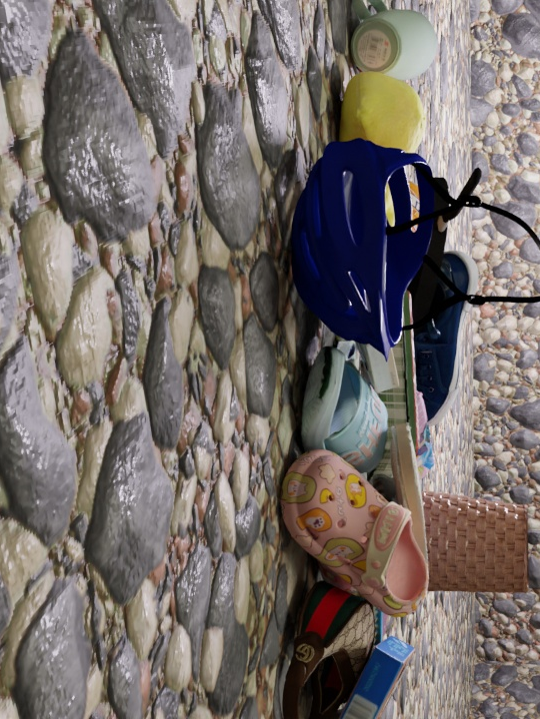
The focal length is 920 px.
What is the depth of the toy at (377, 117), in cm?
99.8
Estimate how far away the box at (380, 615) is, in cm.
116.8
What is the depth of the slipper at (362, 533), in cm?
83.6
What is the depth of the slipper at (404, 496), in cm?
98.0
